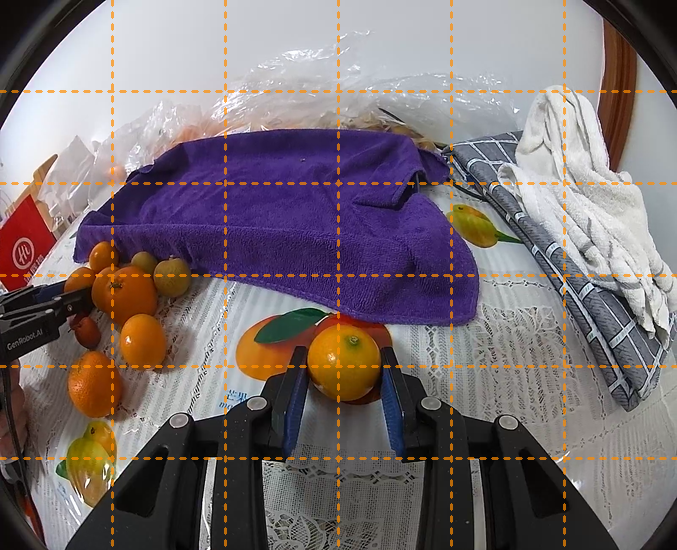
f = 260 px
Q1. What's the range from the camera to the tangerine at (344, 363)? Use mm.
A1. 98 millimetres

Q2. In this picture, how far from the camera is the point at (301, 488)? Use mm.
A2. 87 millimetres

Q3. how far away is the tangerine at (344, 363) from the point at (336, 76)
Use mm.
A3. 364 millimetres

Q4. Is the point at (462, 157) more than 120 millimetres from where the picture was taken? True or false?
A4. true

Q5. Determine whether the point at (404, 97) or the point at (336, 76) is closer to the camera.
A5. the point at (404, 97)

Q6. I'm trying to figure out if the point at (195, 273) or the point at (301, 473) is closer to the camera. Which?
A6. the point at (301, 473)

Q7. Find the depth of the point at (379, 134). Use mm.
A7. 257 millimetres

